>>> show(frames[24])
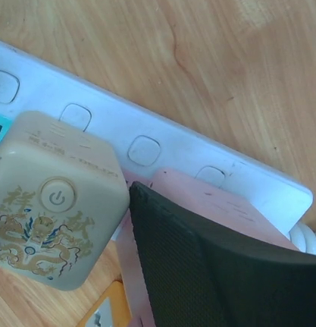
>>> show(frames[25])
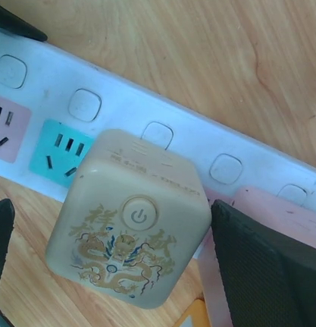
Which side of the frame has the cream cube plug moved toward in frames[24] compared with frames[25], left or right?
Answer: left
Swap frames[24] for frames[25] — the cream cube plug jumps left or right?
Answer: right
